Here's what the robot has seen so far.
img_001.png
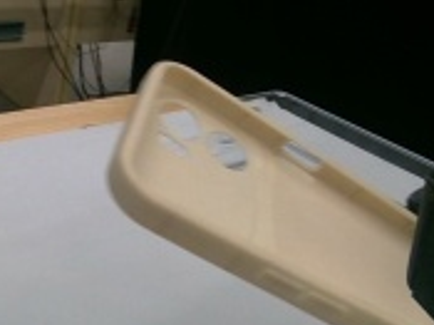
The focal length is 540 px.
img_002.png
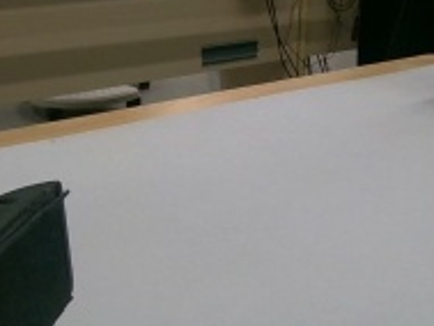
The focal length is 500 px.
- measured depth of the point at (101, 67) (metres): 1.52
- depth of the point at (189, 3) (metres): 1.54
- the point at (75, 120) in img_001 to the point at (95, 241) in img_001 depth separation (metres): 0.21
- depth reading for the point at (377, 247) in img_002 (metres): 0.29
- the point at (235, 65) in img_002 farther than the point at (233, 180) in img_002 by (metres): 1.33
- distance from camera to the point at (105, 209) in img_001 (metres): 0.42
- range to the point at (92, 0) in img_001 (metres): 1.70
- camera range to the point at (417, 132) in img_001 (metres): 1.35
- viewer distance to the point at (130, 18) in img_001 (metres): 1.84
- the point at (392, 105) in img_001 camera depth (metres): 1.38
